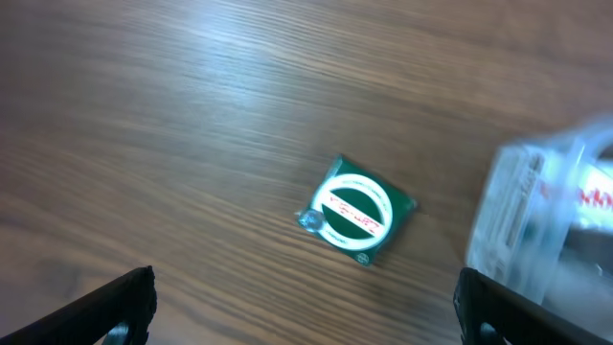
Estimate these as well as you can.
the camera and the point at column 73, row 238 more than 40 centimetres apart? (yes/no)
no
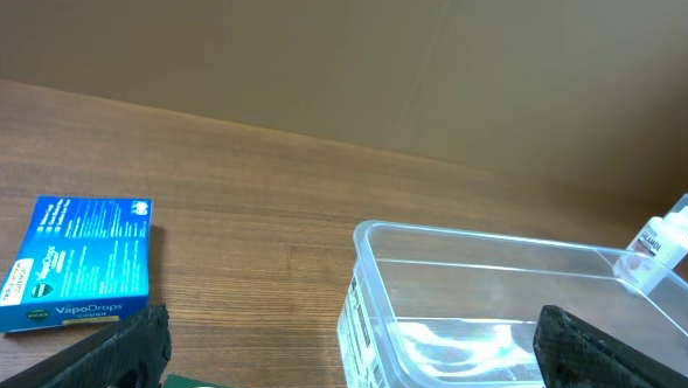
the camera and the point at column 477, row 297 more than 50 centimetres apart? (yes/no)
no
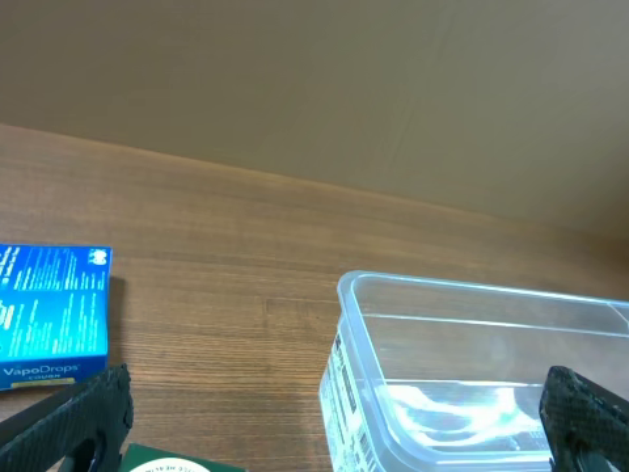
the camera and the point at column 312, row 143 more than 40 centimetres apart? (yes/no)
yes
